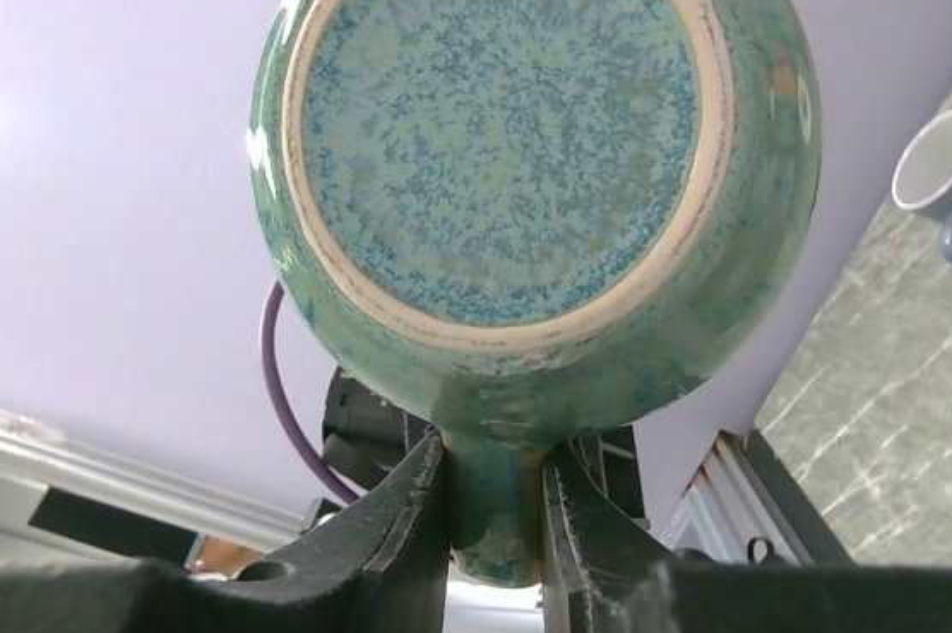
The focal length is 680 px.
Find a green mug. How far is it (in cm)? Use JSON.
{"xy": [535, 170], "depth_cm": 9.9}
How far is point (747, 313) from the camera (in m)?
0.10
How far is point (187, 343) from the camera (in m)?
0.73
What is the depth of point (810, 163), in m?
0.10
